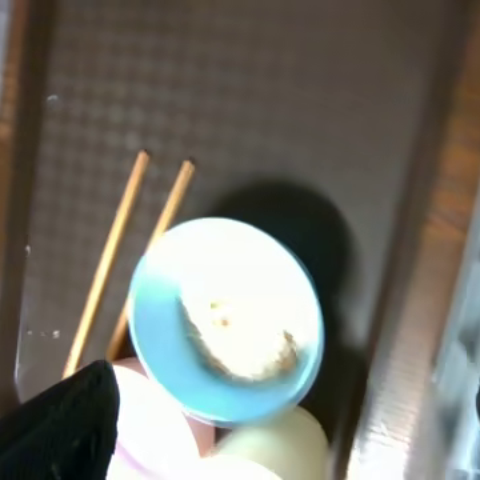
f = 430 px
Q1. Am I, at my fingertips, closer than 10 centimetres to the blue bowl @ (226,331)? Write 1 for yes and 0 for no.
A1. 0

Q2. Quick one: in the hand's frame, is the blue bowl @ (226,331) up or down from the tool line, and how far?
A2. down by 10.2 centimetres

